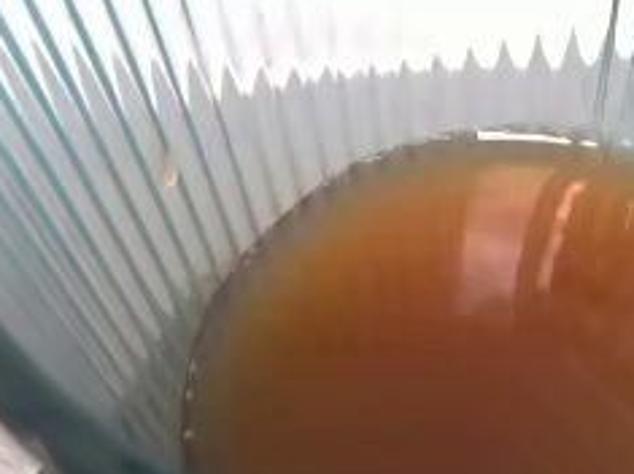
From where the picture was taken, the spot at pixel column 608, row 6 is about 5.4 inches away.
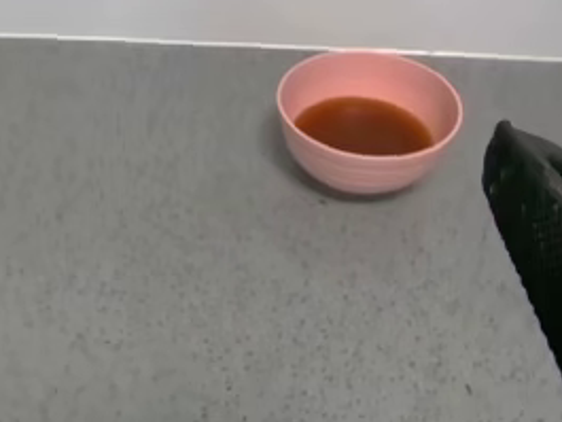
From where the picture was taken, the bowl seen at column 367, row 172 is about 21.3 inches away.
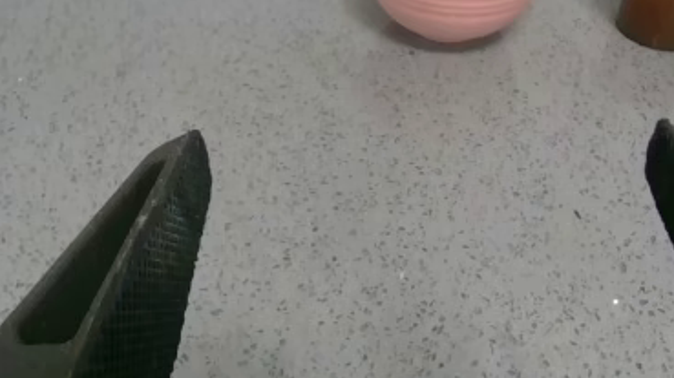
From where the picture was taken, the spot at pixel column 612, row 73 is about 17.3 inches away.
